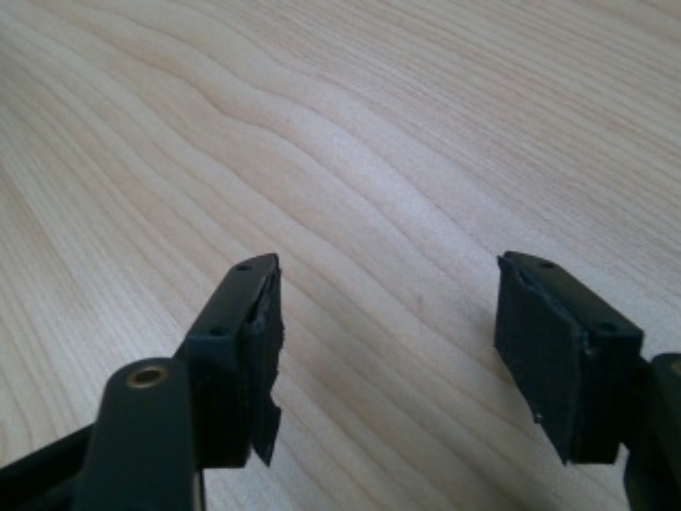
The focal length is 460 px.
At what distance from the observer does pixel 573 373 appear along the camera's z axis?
6.8 cm

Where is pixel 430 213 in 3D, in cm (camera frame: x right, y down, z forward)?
(2.5, -1.2, 12.8)

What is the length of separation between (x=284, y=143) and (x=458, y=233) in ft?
0.205

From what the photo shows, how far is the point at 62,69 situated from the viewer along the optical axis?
0.182m

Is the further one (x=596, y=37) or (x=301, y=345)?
(x=596, y=37)

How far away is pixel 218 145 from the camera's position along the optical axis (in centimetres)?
15.2

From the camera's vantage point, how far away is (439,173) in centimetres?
13.3

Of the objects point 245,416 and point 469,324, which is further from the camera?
point 469,324

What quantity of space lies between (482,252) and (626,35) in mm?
89

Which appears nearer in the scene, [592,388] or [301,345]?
[592,388]

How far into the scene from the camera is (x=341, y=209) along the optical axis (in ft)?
0.439

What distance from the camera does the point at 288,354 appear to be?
0.118 meters

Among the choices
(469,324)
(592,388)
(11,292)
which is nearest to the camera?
(592,388)

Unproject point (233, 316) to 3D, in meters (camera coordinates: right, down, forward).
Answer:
(-0.017, 0.010, 0.073)

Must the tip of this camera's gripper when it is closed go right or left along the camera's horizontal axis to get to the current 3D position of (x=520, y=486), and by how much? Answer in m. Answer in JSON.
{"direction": "right", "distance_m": 0.027}

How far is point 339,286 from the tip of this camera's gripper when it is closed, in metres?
0.016

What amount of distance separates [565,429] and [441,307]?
0.159ft

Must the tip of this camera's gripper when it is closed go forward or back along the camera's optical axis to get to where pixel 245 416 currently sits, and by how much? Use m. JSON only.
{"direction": "back", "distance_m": 0.042}

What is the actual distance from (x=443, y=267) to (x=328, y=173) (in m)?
0.045

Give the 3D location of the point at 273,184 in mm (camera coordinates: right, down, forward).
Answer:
(-20, -22, 142)

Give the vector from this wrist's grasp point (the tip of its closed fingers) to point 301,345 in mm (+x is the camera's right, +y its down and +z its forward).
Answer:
(-21, 15, 7)

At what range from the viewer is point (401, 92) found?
0.487 feet

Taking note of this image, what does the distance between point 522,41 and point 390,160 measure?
0.062 meters

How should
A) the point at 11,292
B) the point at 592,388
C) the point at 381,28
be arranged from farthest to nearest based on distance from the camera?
the point at 381,28
the point at 11,292
the point at 592,388

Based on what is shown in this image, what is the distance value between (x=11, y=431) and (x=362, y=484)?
9.3 centimetres

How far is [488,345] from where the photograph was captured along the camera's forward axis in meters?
0.111

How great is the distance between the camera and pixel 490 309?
0.114 meters
